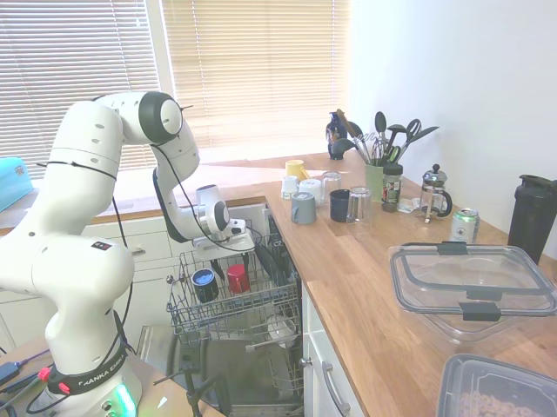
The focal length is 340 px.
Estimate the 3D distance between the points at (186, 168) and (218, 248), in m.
0.38
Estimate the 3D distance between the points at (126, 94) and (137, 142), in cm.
9.5
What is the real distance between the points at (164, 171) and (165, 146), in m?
0.08
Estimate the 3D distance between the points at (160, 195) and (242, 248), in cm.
35.1
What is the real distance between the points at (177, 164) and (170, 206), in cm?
15.8
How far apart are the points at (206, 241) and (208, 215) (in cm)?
18.2
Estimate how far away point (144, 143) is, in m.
0.71
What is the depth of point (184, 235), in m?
1.00
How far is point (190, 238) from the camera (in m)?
1.02
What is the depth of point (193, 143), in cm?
84.0
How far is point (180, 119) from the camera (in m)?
0.69
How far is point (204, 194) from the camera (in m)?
1.04
